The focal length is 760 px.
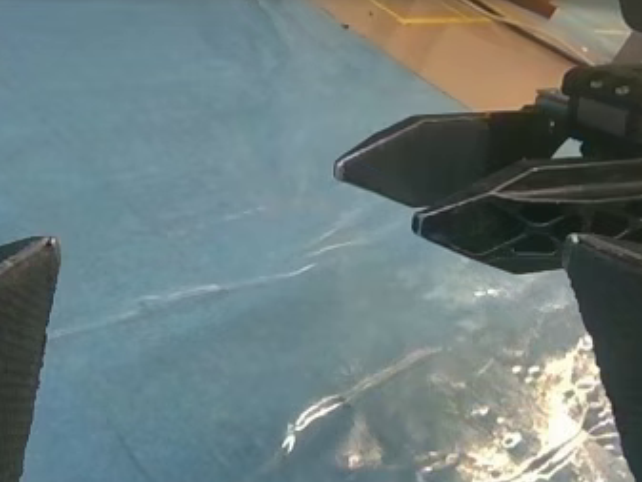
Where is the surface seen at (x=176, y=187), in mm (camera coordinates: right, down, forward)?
(-64, -23, 323)

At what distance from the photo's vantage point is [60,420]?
0.657ft

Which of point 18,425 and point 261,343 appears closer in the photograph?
point 18,425

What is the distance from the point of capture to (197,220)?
1.018 feet

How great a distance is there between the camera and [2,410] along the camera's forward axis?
0.081m

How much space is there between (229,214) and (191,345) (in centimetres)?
9.0

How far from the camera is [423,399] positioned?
0.278 m

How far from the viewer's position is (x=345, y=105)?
0.484 metres

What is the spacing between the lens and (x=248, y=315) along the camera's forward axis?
274mm

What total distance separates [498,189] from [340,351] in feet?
0.364

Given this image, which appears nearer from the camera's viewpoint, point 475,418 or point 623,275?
point 623,275

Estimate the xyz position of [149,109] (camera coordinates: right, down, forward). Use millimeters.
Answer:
(-88, -67, 371)

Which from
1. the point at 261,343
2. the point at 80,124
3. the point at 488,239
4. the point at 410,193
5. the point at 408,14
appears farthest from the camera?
the point at 408,14

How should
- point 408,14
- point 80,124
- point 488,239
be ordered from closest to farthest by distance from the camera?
point 488,239 → point 80,124 → point 408,14

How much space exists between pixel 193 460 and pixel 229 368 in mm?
42

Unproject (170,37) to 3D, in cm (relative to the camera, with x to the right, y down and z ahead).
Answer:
(-9.6, -13.0, 46.4)

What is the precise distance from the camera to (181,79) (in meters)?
0.417

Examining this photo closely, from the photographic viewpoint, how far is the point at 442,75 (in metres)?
0.628

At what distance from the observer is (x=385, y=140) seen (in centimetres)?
22.1

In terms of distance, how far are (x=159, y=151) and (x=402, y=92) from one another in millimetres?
259

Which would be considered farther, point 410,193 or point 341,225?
point 341,225

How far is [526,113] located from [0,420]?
20.1 cm

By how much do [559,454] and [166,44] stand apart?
1.032ft
